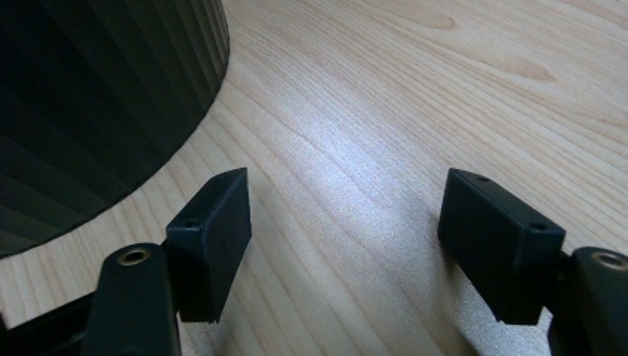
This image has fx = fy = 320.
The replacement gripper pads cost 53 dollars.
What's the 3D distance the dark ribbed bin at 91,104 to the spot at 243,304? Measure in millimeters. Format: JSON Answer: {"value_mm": 74}
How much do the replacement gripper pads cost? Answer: 53 dollars
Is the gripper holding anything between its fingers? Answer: No, there is nothing between the gripper's fingers.
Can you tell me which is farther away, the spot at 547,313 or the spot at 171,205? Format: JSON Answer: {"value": "spot at 171,205"}
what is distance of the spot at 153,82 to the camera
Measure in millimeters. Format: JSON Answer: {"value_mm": 107}
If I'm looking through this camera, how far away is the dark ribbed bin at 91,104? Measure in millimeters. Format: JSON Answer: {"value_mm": 93}
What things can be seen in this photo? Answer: Two black gripper fingers, a dark ribbed container and a light wood-grain surface are in view.
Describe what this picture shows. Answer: An open black gripper is held over a pale wood-grain surface, with part of a dark, curved, ribbed object at the upper left.
